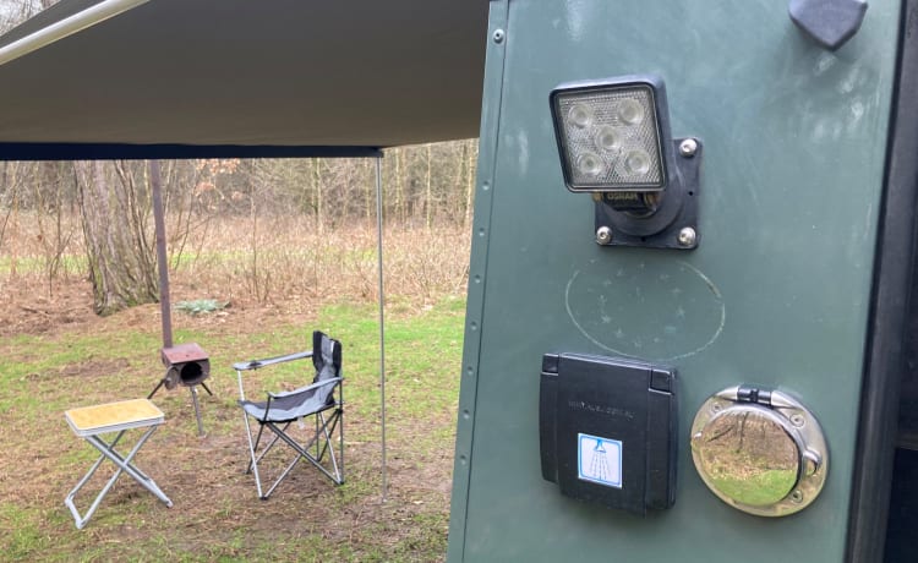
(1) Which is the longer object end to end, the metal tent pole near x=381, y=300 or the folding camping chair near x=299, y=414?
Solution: The metal tent pole
